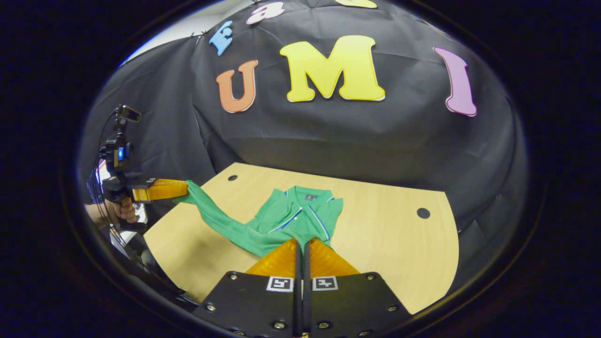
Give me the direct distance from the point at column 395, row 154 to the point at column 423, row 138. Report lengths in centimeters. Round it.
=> 13 cm
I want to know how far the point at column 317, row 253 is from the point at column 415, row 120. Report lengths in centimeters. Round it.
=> 50 cm
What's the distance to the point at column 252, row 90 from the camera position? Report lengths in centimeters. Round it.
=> 55 cm
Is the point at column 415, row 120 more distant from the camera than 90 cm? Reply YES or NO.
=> NO
